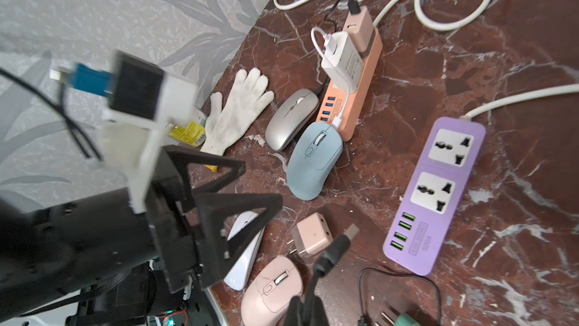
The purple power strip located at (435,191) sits 25.1 cm from the camera.
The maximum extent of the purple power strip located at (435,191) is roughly 15.9 cm.
